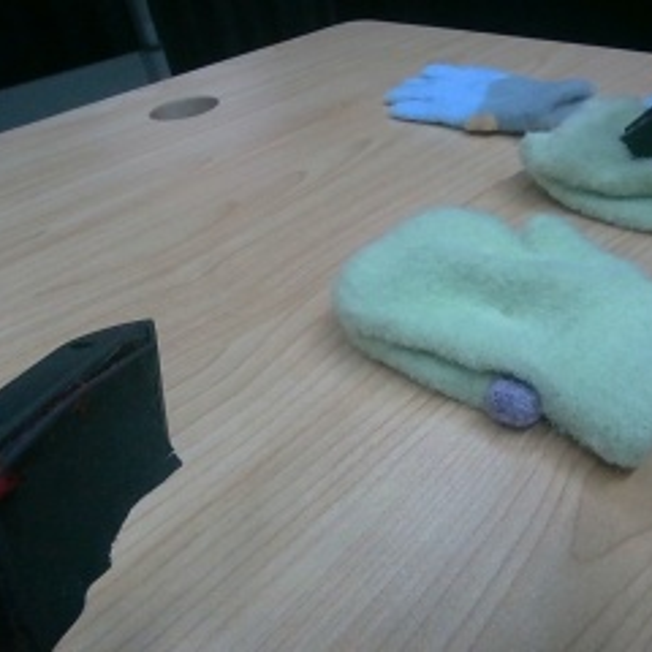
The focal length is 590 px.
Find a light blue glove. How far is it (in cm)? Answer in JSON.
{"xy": [471, 99], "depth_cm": 35.0}
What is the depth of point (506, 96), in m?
0.34
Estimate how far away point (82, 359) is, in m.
0.08
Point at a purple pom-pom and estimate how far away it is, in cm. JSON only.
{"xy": [512, 400], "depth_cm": 15.9}
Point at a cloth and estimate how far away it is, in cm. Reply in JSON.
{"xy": [476, 302], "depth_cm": 18.0}
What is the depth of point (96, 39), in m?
1.57
